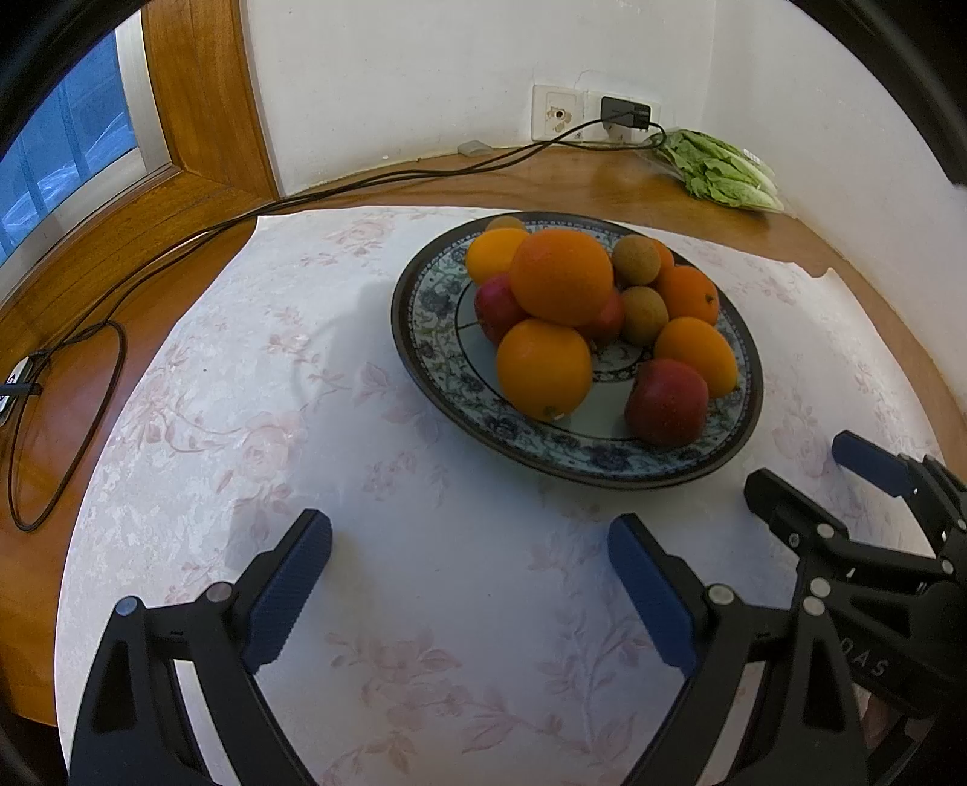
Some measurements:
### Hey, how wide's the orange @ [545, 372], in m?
0.034 m, roughly.

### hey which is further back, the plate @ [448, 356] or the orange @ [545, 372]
The plate is further.

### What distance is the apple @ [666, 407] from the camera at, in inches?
About 4.3 in.

